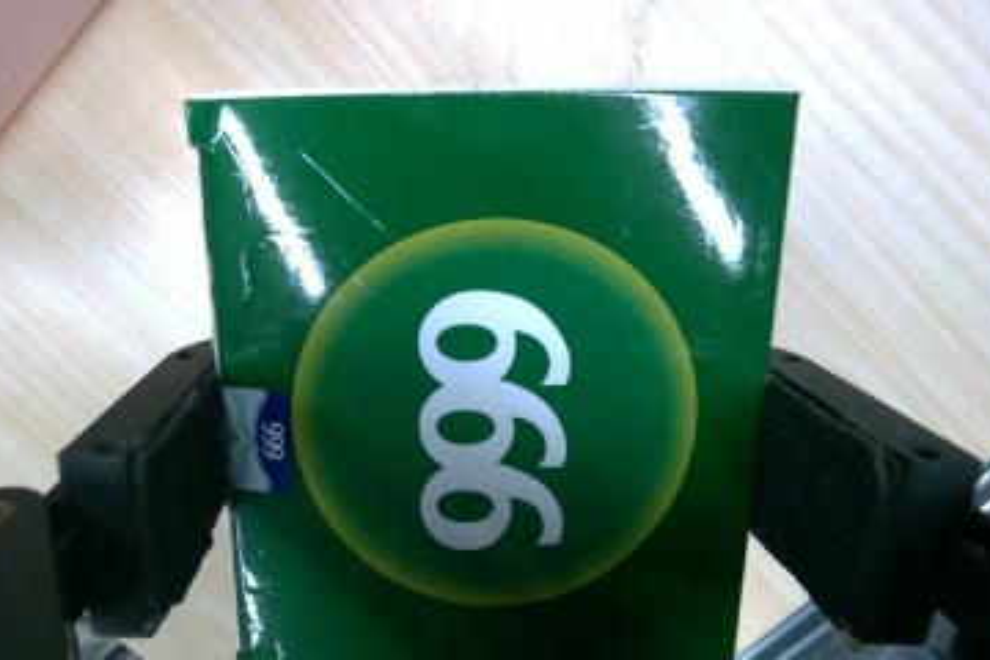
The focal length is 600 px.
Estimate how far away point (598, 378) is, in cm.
7.6
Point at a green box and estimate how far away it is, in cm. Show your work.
Location: (493, 254)
Endpoints: (221, 375), (765, 375)
Size in pixels = 765 - 221 = 544 px
Actual size: about 7.0 cm
Depth = focal length * actual size / size in pixels = 600 * 7.0 / 544 = 7.7 cm
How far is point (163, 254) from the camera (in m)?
0.195
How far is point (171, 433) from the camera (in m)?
0.068
